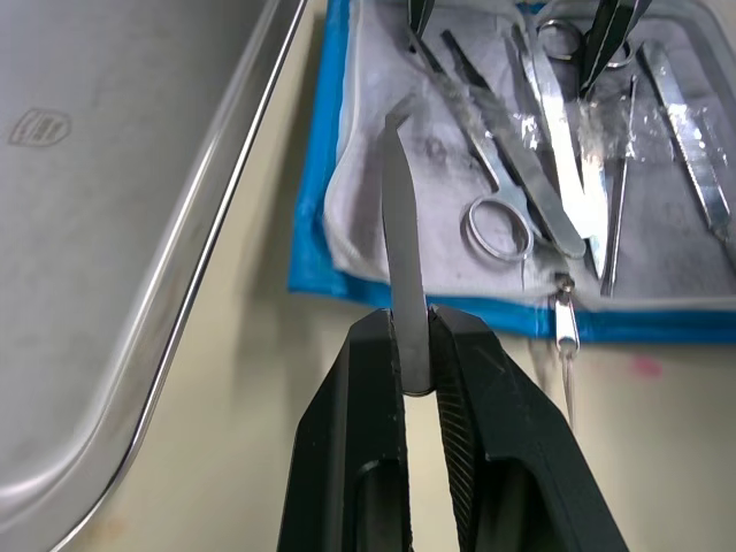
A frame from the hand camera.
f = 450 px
What's the range from the camera to the surface at (201, 401)? [inches]
6 in
what depth is the surface at (481, 110) at
[inches]
7 in
depth of the surface at (297, 76)
[inches]
8 in
How far from the camera would you say the surface at (546, 290) is? [inches]
6 in
Tell me the distance from the camera to the surface at (679, 97). [inches]
7 in
How far does the surface at (649, 388) lie from the point of view of this shot? [inches]
6 in
Are the camera and the surface at (337, 165) more than 8 in apart?
no
